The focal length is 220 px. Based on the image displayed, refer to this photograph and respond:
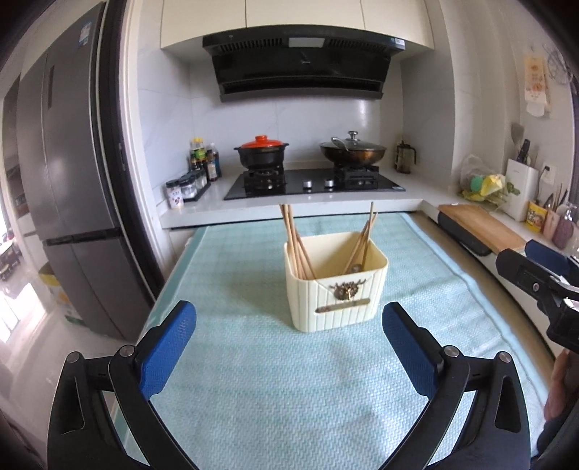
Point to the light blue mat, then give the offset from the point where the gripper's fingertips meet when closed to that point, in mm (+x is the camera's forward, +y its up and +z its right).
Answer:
(253, 380), offset (164, -183, -52)

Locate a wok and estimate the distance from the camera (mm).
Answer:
(353, 152), 841 mm

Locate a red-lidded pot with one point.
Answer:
(261, 154)

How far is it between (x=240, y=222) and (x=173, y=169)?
44.1cm

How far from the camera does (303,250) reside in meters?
0.410

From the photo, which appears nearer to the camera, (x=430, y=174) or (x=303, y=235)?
(x=303, y=235)

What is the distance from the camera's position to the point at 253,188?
0.923m

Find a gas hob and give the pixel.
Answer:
(311, 183)

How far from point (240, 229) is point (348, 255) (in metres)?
0.409

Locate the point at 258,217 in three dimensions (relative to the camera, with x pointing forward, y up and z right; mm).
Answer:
(765, 77, -100)

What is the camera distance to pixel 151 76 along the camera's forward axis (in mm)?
571

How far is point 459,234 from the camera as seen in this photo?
546 mm

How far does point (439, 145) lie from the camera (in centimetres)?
83.8

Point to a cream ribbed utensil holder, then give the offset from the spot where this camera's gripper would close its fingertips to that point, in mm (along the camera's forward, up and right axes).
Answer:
(337,289), offset (192, -40, 73)

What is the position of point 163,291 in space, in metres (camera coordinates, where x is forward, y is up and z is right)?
(0.476, -0.128, -0.305)

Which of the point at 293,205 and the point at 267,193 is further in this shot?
the point at 267,193

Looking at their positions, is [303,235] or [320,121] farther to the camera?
[320,121]

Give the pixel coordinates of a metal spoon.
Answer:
(355, 268)

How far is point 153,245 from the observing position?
0.731m

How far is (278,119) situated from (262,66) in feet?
1.106

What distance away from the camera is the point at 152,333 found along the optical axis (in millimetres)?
76

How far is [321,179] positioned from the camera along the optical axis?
3.308 feet

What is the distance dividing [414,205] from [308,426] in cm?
81.2
